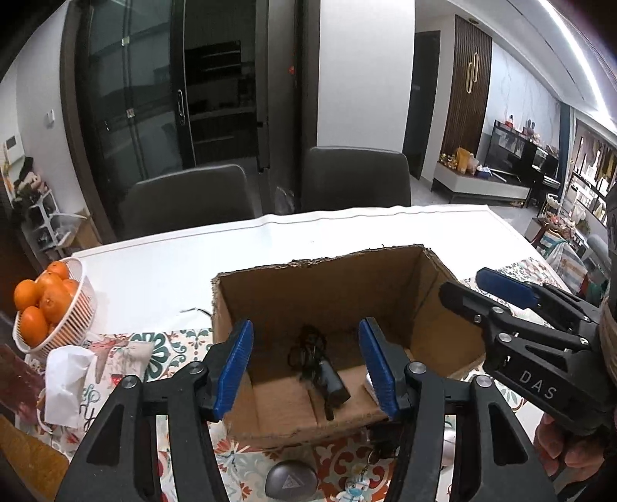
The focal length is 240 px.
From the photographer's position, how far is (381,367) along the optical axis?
0.079m

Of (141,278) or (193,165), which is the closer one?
(141,278)

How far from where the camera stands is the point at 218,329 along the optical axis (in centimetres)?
16.7

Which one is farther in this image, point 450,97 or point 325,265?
point 450,97

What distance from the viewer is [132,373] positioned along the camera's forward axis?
0.748ft

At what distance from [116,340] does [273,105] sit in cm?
144.4

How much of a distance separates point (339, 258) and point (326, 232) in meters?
0.306

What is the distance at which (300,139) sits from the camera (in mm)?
1358

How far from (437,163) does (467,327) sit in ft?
9.006

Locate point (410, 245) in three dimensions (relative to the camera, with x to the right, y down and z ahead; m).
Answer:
(0.116, -0.018, 0.244)

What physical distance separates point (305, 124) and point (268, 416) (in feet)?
4.344

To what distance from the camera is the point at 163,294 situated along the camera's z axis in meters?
0.380

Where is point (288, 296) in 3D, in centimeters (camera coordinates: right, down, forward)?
(-1.8, 3.5, 24.4)

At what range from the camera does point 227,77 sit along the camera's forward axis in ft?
7.398

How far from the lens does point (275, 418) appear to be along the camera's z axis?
0.773ft

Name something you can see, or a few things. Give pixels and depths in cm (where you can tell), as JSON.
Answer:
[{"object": "crumpled tissue", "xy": [66, 382]}, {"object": "tabletop", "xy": [347, 239], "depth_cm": 50.7}, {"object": "black power adapter", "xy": [328, 380], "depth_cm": 24.4}, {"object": "cardboard box", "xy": [447, 336], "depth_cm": 22.1}, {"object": "small figure keychain", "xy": [353, 492]}]

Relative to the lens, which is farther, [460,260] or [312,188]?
[312,188]

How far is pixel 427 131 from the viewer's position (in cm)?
231.3
